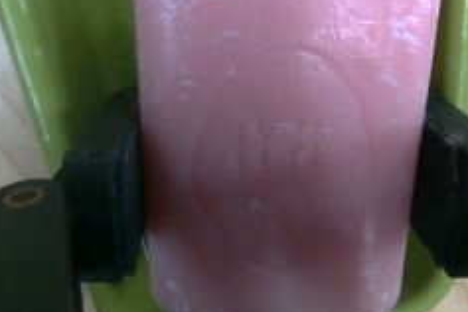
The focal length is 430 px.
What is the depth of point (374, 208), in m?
0.078
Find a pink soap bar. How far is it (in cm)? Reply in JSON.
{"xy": [285, 20], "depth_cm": 6.8}
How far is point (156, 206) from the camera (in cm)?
8.0
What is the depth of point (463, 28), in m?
0.084
